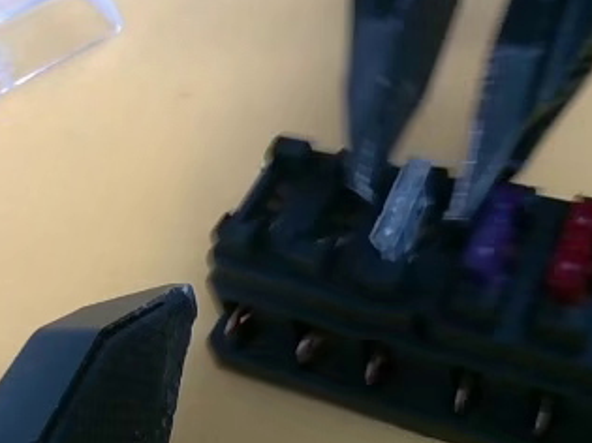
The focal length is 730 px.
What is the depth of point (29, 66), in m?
0.23
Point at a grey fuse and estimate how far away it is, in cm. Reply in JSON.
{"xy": [403, 211], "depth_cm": 13.2}
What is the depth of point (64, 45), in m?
0.24
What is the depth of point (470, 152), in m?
0.13
